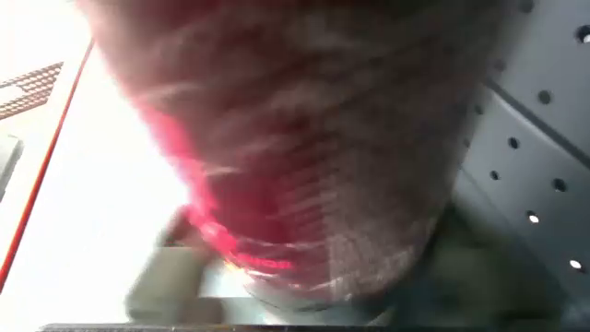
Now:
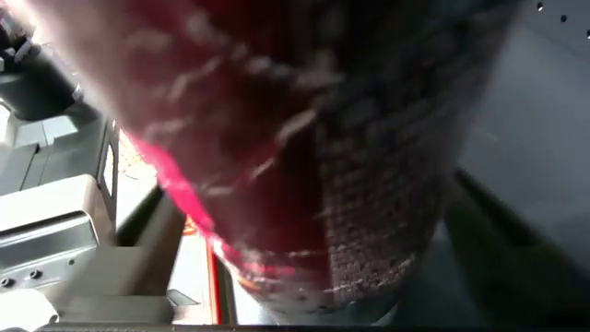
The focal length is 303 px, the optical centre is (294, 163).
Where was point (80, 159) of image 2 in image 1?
out of view
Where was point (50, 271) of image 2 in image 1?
out of view
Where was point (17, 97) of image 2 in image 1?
out of view
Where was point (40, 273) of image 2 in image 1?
out of view
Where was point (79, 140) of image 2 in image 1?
out of view
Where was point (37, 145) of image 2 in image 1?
out of view
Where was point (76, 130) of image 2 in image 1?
out of view
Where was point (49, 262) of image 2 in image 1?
out of view
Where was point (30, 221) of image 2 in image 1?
out of view
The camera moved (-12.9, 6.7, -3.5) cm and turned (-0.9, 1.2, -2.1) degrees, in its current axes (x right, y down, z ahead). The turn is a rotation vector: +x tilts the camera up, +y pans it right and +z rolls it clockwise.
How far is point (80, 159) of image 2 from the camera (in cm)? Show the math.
In image 1: out of view, so can't triangulate
Depth by eye ≈ 35.8 cm
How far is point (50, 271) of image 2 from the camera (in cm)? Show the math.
In image 1: out of view, so can't triangulate
Depth by eye ≈ 29.6 cm
